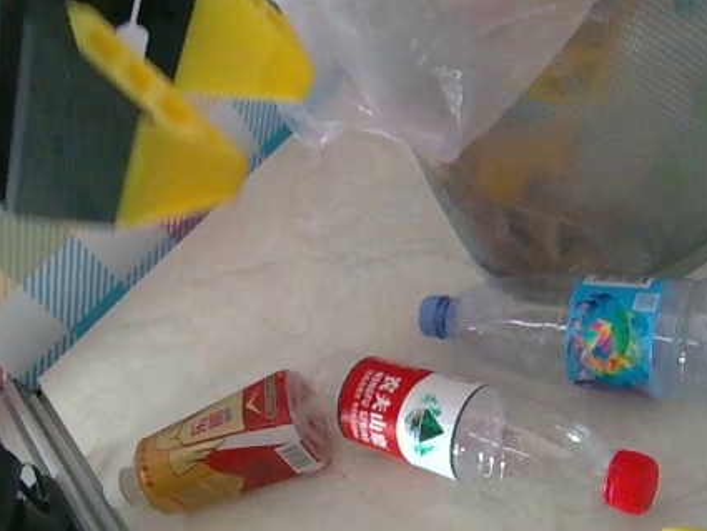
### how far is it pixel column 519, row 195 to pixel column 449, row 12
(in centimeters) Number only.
14.7

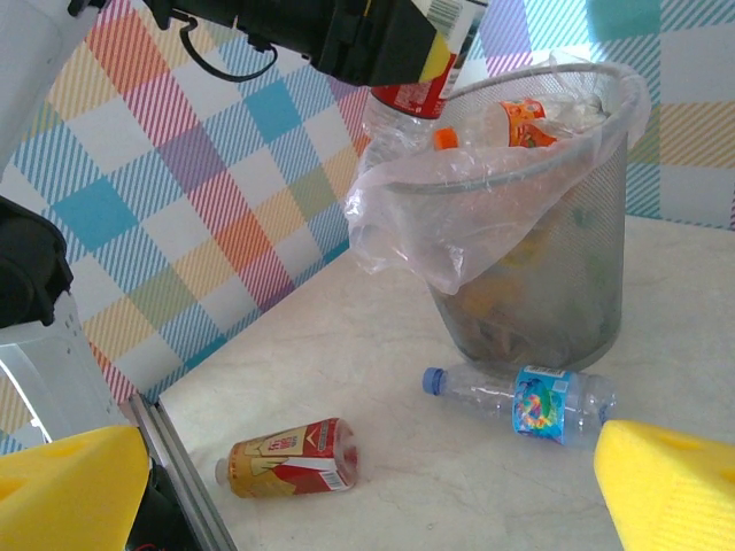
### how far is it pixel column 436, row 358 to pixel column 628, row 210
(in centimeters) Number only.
39.4

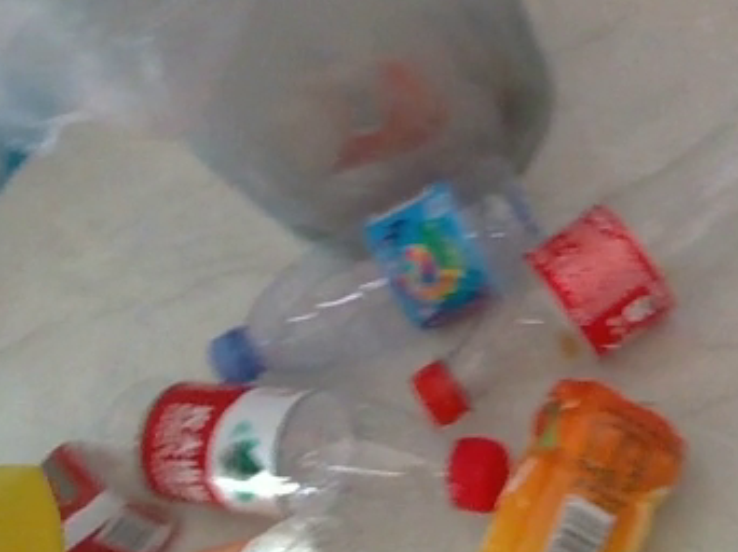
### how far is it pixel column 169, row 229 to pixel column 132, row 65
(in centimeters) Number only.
31.3

